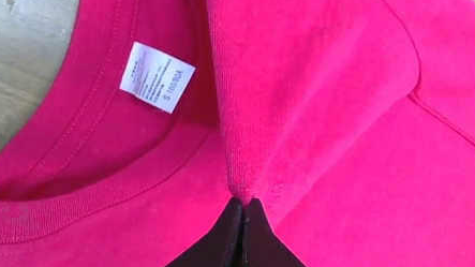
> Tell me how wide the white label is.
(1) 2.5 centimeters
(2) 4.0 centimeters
1
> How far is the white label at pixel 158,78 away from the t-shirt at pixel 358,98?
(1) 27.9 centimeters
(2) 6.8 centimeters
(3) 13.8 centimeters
3
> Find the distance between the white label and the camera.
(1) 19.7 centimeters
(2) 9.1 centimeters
1
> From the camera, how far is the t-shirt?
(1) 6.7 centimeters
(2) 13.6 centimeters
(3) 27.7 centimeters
3
